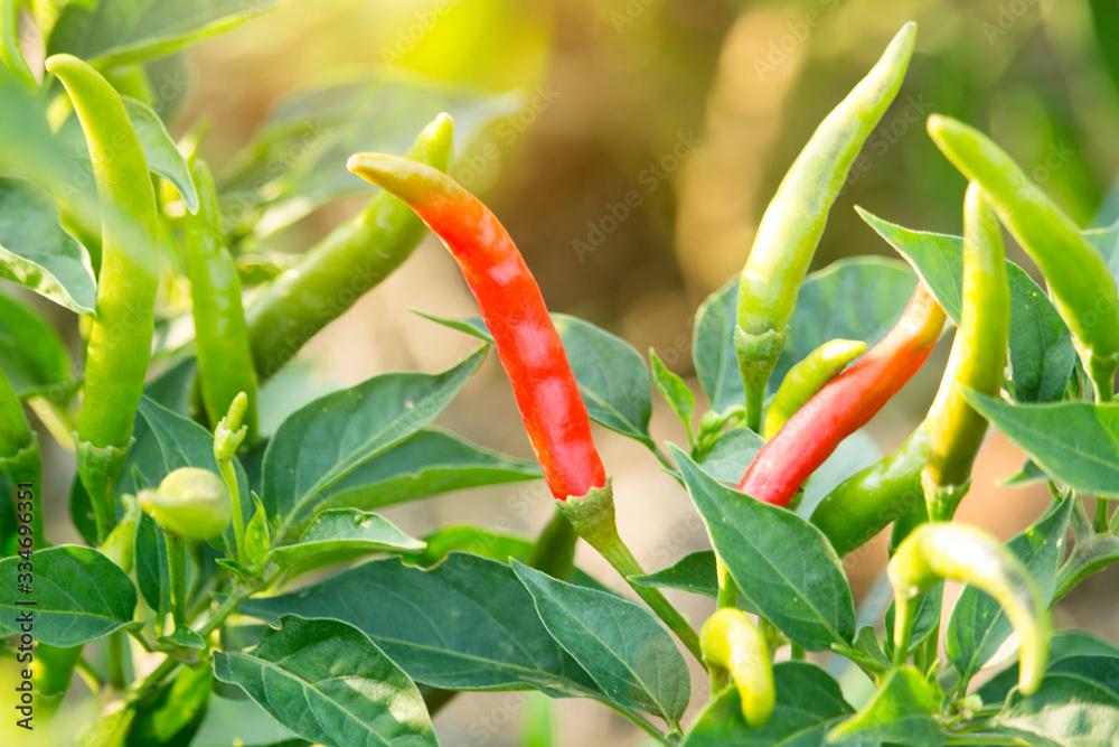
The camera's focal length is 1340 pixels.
Operator: Identify the one closer to the camera: the chili pepper stem at (621, 558) or the pointed green leaf at (776, 561).
Robot: Going with the pointed green leaf.
Operator: Does the red chili pepper at (506, 318) appear deeper in the image than the point at (1099, 456)?
Robot: yes
Operator: Which is farther out, the point at (383, 221) or the green chili pepper at (113, 283)?
Robot: the point at (383, 221)
Operator: Looking at this photo, what's the depth of the green leaf at (444, 623)?
Robot: Close to 19.8 cm.
Operator: Need depth of the point at (135, 197) from the camera.
Robot: It's about 17.6 cm away.
Operator: how far between the green leaf at (444, 623) and the green chili pepper at (113, 283)
Robot: It comes to 6.7 cm.
